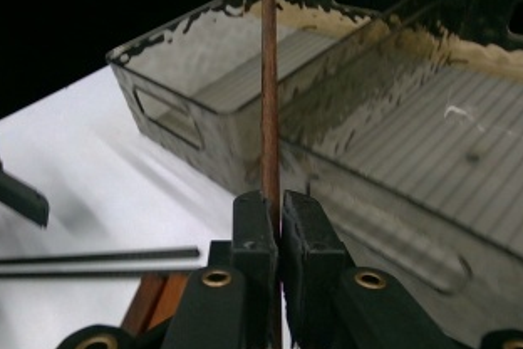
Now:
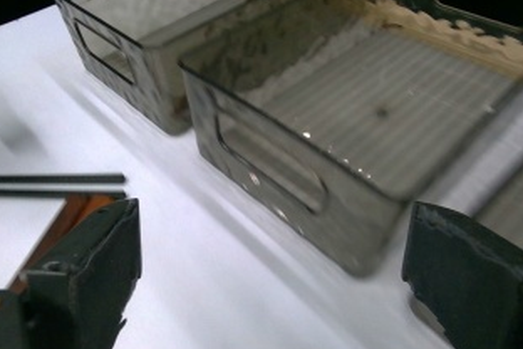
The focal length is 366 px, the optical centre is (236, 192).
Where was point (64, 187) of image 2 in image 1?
[131, 265]
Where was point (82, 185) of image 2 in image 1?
[152, 262]
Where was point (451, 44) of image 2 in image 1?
out of view
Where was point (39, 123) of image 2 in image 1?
[98, 194]
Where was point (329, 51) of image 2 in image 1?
[396, 94]
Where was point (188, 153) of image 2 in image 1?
hidden
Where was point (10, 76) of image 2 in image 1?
[65, 145]
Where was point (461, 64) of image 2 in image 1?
out of view
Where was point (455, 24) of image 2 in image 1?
out of view
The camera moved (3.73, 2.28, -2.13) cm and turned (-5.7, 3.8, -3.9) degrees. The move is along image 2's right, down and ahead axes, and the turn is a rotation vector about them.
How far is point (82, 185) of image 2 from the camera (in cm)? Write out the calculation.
Match in image 1: (152, 262)
Lens distortion: small
With the camera's turn undone = (152, 262) rotated by (5.7, -3.8, 3.9) degrees = (124, 219)
Shift in x = 124 − 82 = 42 px
Pixels from centre = 124 − 236 = -112 px
Depth = (focal length × move right − pixels from centre × move ahead) / shift = (366 × 3.73 − (-112) × (-2.13)) / 42 = (1365.18 − 238.56) / 42 = 1126.62 / 42 = 26.8 cm
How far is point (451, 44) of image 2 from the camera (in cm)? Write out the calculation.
Match in image 1: out of view, so can't triangulate
Depth by eye ≈ 33.0 cm
